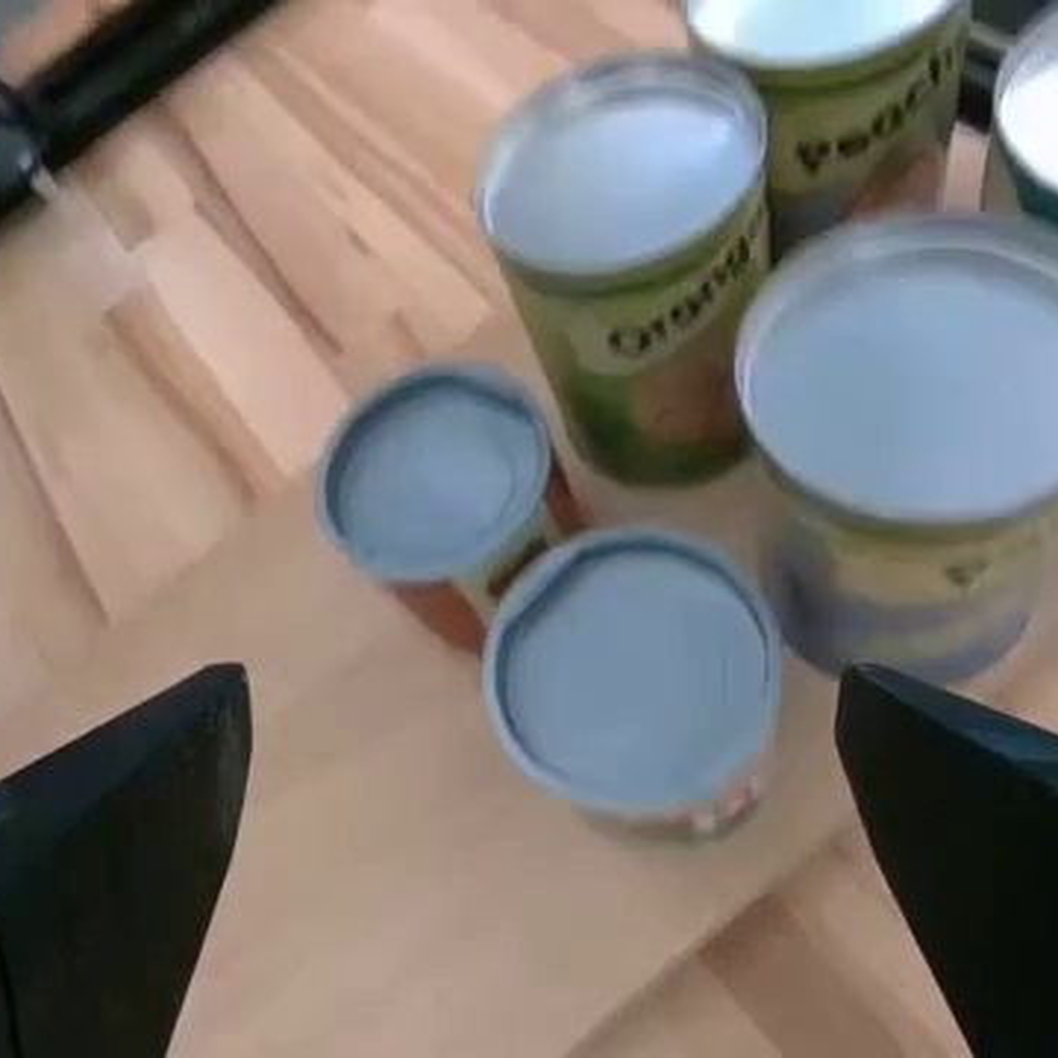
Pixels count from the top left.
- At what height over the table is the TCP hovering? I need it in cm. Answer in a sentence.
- I'd estimate 19.5 cm.
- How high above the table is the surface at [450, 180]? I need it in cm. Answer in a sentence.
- It's 0.0 cm up.
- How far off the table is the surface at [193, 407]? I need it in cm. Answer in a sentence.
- It's 0.0 cm up.
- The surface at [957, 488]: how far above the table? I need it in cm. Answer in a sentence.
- It's 13.9 cm up.
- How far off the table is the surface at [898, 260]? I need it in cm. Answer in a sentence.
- It's 13.7 cm up.
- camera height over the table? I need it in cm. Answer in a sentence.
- It's 29.8 cm up.
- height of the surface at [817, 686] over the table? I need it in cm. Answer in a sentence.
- Its height is 4.4 cm.
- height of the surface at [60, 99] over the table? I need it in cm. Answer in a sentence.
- Its height is 1.5 cm.
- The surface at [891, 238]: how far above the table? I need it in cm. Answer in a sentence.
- It's 13.9 cm up.
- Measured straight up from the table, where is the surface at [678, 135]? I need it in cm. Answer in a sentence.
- It's 14.0 cm up.
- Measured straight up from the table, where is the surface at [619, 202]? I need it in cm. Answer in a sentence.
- Its height is 14.0 cm.
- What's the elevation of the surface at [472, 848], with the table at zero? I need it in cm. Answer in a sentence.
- It's 4.4 cm up.
